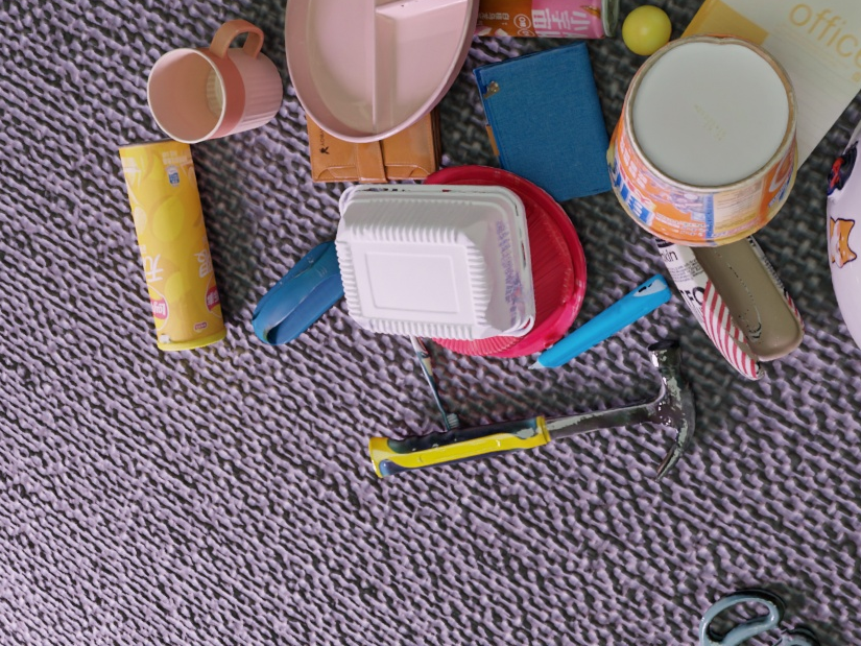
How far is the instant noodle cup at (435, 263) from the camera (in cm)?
80.8
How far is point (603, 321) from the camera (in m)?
0.867
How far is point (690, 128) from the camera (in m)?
0.670
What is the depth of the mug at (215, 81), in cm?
89.3
